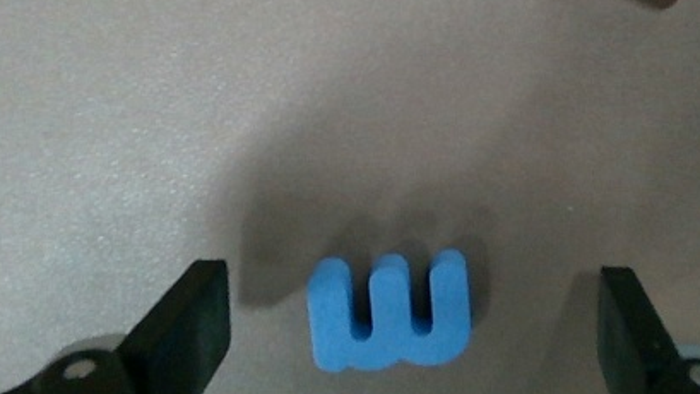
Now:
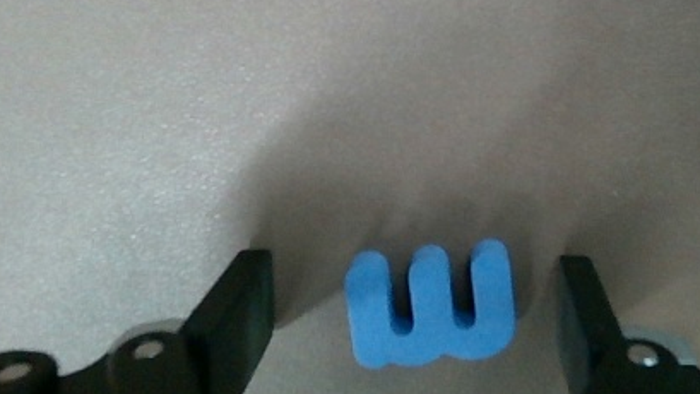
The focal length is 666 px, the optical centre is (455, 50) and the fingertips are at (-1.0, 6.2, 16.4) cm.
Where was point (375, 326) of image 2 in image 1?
[335, 331]
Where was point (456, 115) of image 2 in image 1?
[421, 129]
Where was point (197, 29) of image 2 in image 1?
[171, 38]
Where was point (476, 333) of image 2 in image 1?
[433, 339]
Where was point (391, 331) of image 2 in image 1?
[350, 336]
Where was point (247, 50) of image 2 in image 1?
[220, 60]
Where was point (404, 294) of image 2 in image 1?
[365, 301]
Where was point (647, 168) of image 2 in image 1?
[602, 186]
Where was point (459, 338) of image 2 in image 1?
[416, 344]
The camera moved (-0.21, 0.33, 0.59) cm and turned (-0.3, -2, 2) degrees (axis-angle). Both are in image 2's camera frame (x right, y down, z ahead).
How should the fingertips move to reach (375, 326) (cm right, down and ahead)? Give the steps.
Same point in image 1: (335, 331)
Lens distortion: small
Corrected for the turn = (335, 331) rotated by (0.3, 2, -2) degrees = (369, 329)
Shift in x = 369 - 375 = -6 px, too small to triangulate
Estimated depth ≈ 14.6 cm
Right of the camera = (x - centre x) · depth / focal length = (375 - 455) · 14.6 / 666 = -1.8 cm
Down from the camera = (y - centre y) · depth / focal length = (326 - 50) · 14.6 / 666 = 6.1 cm
From the fingertips = (right, down, depth) - fingertips = (-1.8, 6.1, 14.6) - (-1.0, 6.2, 16.4) = (-0.8, -0.1, -1.8) cm
Is that point where the fingertips would close? yes
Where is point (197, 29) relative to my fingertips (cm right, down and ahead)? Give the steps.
Same point in image 1: (171, 38)
Lens distortion: small
Corrected for the turn = (171, 38) rotated by (0.3, 2, -2) degrees = (198, 44)
Shift in y = 44 - 29 = 15 px
Pixels from centre = 44 - 50 = -6 px
Depth = (focal length · move down - pixels from centre · move ahead) / shift = (666 · 0.33 - (-6) · 0.59) / 15 = (219.78 - (-3.54)) / 15 = 223.32 / 15 = 14.9 cm
Right of the camera = (x - centre x) · depth / focal length = (197 - 455) · 14.9 / 666 = -5.8 cm
Down from the camera = (y - centre y) · depth / focal length = (29 - 50) · 14.9 / 666 = -0.5 cm
From the fingertips = (right, down, depth) - fingertips = (-5.8, -0.5, 14.9) - (-1.0, 6.2, 16.4) = (-4.8, -6.7, -1.5) cm
Is that point where the fingertips would close? no
